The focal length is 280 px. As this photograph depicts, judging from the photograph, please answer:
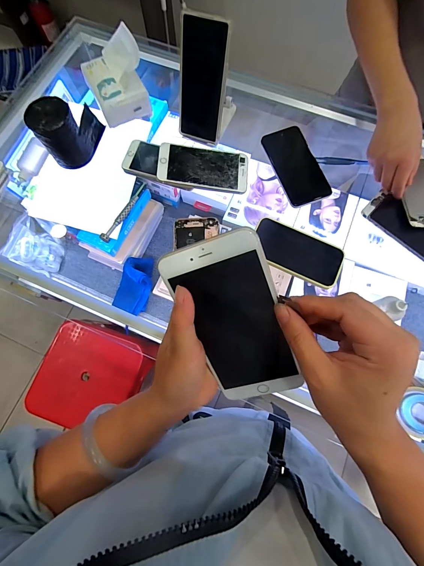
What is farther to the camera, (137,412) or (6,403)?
(6,403)

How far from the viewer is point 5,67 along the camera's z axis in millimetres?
1425

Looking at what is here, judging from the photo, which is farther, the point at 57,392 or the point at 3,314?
the point at 3,314

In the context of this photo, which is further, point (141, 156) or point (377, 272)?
point (377, 272)

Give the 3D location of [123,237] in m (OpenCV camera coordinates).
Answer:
(-0.220, -0.114, 0.699)

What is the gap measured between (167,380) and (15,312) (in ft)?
4.633

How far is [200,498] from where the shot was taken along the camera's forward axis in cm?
17.5

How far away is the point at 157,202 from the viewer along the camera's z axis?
75.0cm

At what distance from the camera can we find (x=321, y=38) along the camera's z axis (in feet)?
3.929

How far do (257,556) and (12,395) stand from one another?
4.801 ft

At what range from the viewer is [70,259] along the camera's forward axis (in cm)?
75.0

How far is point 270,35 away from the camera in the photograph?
1286mm

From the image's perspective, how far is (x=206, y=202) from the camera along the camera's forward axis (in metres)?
0.754

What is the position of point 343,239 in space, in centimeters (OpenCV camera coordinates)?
(34.1, -11.1, 72.6)

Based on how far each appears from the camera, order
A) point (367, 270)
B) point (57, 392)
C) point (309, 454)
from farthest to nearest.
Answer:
point (57, 392), point (367, 270), point (309, 454)

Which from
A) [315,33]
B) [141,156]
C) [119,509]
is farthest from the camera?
[315,33]

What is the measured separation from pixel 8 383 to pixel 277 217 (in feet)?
4.482

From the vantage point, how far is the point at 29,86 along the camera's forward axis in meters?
0.611

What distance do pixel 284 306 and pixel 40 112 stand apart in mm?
487

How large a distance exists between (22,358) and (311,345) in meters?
1.487

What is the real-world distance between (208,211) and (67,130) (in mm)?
384

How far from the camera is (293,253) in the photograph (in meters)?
0.454

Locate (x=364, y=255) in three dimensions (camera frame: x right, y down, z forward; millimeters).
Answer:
(392, -70, 722)
